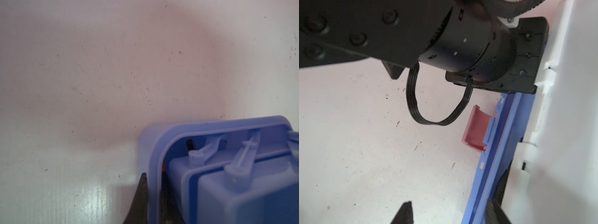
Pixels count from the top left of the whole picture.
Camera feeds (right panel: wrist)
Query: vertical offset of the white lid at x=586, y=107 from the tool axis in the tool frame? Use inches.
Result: 1.3 up
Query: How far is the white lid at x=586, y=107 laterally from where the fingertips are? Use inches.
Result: 3.2 to the right
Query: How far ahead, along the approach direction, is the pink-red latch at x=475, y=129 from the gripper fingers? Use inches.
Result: 5.3
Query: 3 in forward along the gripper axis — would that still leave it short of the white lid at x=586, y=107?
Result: No.
